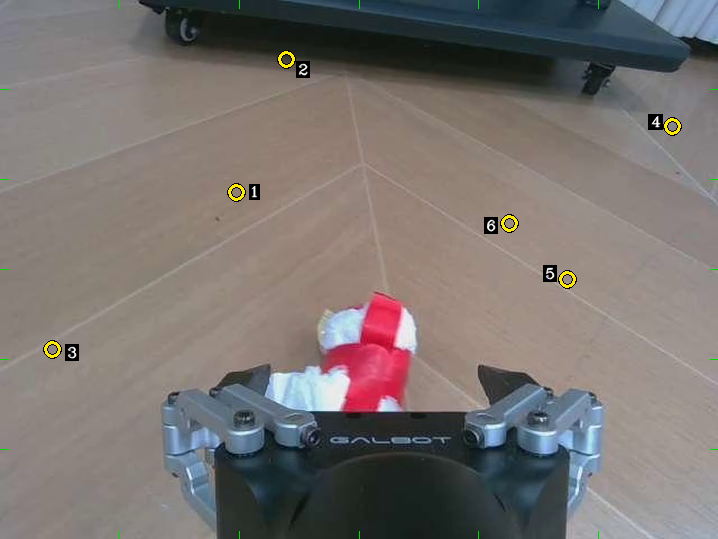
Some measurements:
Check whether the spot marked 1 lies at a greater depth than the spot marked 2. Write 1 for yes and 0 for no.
0

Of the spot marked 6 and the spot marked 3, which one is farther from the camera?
spot marked 6

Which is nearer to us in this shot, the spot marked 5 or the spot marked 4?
spot marked 5

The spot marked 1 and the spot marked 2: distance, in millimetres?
267

